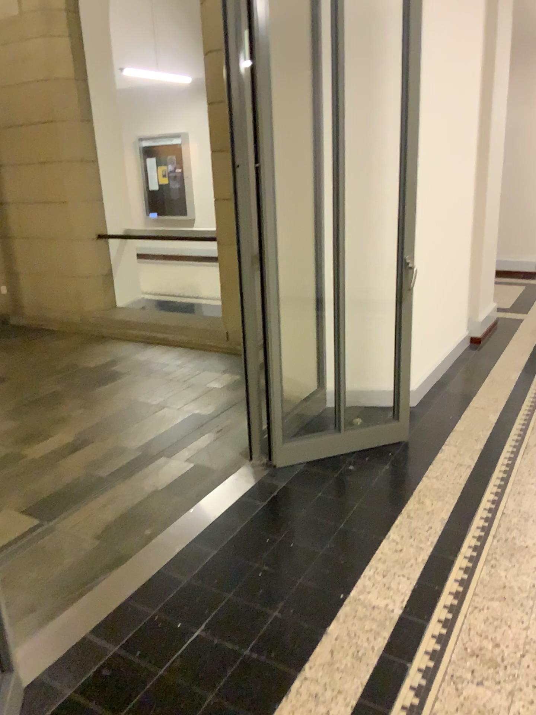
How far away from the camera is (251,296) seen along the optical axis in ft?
9.57

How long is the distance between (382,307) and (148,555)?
211 cm

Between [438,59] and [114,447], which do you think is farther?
[438,59]

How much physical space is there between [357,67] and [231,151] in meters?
1.10

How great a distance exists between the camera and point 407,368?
3.31 m

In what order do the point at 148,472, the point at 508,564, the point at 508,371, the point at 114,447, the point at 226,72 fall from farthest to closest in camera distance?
the point at 508,371 → the point at 114,447 → the point at 148,472 → the point at 226,72 → the point at 508,564

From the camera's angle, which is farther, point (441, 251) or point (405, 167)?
point (441, 251)

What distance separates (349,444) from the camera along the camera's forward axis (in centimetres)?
329

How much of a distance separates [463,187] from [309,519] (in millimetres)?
2933

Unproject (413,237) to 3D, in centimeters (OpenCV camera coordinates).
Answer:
(76, -58, 306)

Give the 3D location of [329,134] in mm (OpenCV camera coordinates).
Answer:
(352, -1213, 3334)

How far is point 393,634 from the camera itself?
6.72ft

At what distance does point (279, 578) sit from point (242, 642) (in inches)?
13.7

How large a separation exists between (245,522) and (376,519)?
23.7 inches

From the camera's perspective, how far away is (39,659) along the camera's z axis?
2.00 metres

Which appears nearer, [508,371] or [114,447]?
[114,447]

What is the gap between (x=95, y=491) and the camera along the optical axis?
3068 mm

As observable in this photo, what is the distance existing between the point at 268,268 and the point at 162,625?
5.30 ft

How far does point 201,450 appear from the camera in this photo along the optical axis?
3.50 meters

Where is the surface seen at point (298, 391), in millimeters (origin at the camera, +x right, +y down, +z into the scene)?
(208, 269, 3855)

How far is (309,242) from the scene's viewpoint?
365 cm

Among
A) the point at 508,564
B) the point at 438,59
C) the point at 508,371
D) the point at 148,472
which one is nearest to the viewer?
the point at 508,564

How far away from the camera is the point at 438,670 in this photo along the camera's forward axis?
1886 mm
